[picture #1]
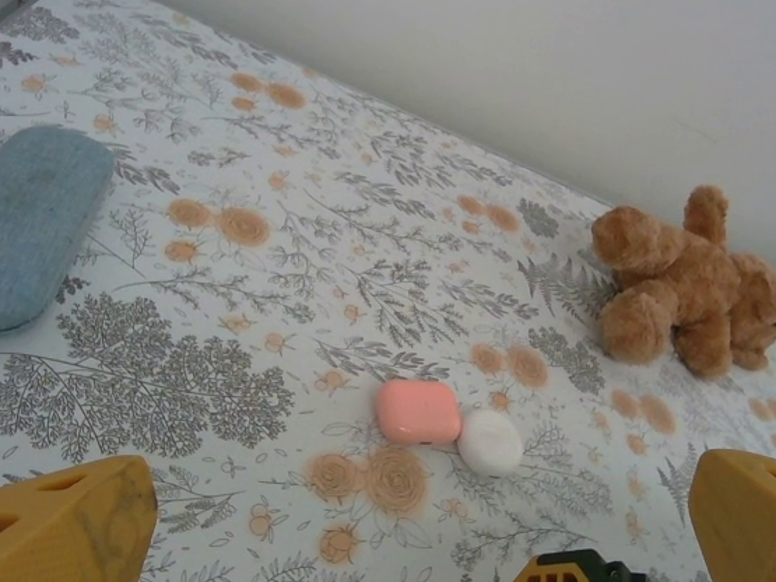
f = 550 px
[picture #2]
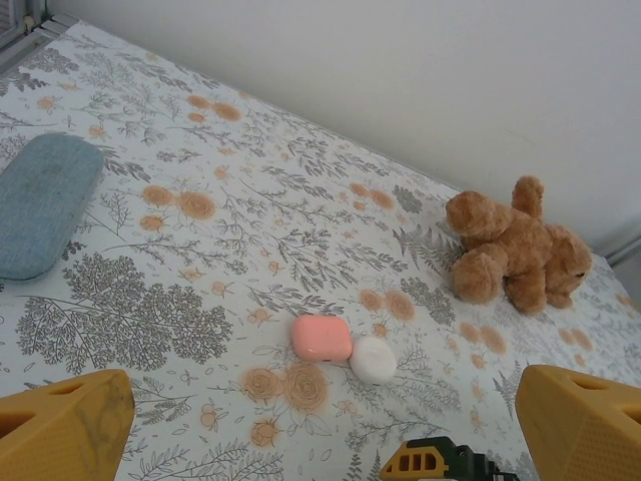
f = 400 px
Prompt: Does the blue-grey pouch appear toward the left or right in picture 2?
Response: left

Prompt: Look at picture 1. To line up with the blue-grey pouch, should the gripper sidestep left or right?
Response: left

